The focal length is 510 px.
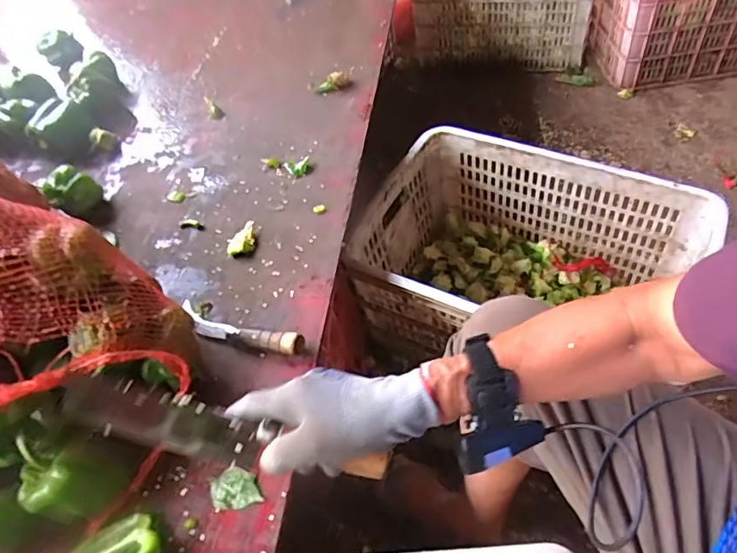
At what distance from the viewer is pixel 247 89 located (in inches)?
38.69

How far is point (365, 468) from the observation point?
1.311 feet

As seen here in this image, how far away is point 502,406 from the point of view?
1.248 feet

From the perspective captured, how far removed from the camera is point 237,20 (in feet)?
3.761

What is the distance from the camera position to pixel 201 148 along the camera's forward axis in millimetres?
895

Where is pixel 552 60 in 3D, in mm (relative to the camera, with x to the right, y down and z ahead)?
(534, -621, 1361)

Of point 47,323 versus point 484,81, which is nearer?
point 47,323

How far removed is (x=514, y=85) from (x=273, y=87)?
0.777 meters

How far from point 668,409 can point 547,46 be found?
4.010 feet

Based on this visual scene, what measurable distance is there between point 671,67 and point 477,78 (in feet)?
1.737

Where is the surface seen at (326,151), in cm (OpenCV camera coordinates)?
(-6.1, -20.3, 82.3)

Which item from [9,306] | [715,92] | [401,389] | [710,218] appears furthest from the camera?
[715,92]

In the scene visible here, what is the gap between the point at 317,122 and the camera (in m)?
0.865

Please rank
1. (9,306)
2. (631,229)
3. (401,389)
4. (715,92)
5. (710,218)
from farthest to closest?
(715,92)
(631,229)
(710,218)
(9,306)
(401,389)

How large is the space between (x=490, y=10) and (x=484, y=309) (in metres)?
1.092

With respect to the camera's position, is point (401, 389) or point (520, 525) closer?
point (401, 389)

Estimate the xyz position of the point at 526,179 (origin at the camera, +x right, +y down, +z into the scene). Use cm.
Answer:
(29.3, -17.8, 88.8)

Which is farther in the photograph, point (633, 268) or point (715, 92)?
point (715, 92)

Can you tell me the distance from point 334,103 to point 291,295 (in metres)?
0.406

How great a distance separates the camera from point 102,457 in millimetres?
544

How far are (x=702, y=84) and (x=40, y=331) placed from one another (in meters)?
1.507

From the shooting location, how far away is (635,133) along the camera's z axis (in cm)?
119.1

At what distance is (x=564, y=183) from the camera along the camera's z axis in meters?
0.844
